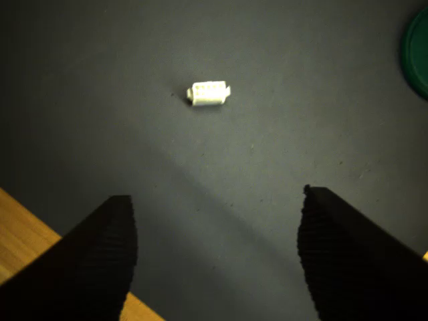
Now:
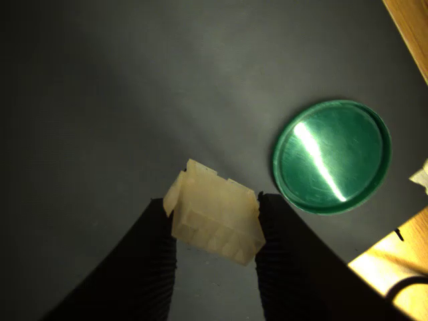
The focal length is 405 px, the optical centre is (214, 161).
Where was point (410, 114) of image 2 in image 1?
out of view
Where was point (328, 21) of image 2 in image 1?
out of view
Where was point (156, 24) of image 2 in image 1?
out of view
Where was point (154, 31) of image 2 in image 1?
out of view
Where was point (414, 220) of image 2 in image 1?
out of view
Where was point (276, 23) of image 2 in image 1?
out of view
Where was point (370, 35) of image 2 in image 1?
out of view
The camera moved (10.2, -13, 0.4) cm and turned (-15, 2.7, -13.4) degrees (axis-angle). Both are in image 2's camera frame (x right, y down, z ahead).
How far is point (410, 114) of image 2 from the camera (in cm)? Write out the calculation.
Same point in image 1: out of view, so can't triangulate
Estimated depth ≈ 29.4 cm
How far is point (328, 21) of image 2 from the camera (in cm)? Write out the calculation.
Same point in image 1: out of view, so can't triangulate
Estimated depth ≈ 27.1 cm
